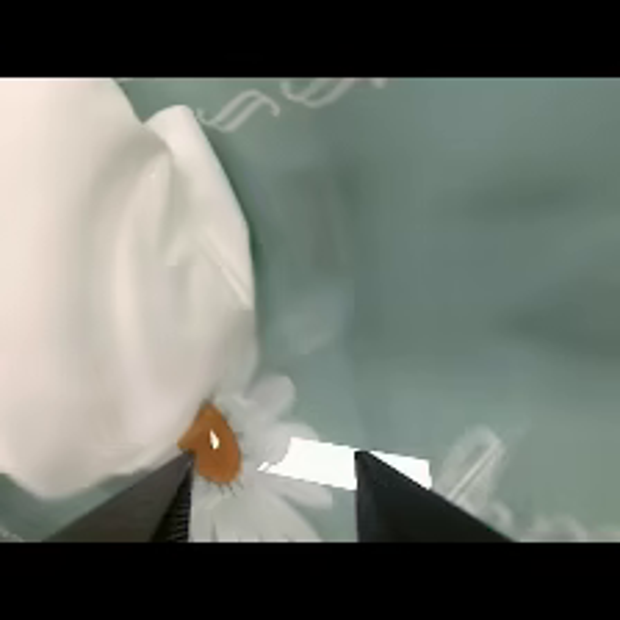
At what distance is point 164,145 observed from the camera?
211mm

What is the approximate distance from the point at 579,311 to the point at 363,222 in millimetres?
62

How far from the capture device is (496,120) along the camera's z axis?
0.15m

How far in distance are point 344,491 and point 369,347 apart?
0.192ft

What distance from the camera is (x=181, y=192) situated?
8.33 inches

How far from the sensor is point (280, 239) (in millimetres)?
203

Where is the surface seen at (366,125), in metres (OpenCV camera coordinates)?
(0.026, -0.059, 0.171)

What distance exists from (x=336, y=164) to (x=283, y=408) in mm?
90

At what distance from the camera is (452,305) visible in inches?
6.78

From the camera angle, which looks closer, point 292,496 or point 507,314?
point 507,314

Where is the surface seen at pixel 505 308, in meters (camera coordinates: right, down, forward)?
(0.061, -0.009, 0.163)

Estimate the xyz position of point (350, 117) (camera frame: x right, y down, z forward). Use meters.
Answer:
(0.022, -0.062, 0.174)

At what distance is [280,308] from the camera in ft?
0.70

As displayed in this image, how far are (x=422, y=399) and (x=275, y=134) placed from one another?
0.299 ft

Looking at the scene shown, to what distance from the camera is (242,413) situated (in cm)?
24.4

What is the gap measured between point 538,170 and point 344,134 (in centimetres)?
5.4

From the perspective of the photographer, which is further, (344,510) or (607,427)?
(344,510)

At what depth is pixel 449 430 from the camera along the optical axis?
7.33 inches

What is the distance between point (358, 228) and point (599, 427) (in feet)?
0.27

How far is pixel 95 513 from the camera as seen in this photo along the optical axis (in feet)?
0.47

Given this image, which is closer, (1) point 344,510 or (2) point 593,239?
(2) point 593,239
